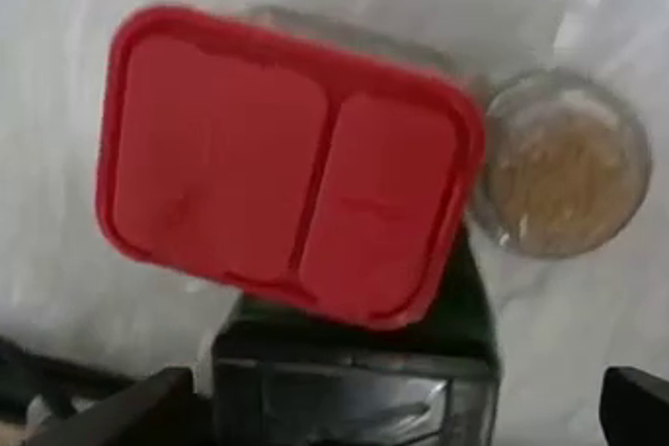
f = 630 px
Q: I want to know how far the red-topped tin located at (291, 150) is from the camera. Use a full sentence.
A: Relative to the camera, the red-topped tin located at (291, 150) sits at a depth of 103 millimetres.
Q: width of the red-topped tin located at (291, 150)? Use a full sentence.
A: The true width of the red-topped tin located at (291, 150) is 44 millimetres.
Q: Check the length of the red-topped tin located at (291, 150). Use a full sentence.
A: The physical length of the red-topped tin located at (291, 150) comes to roughly 63 millimetres.
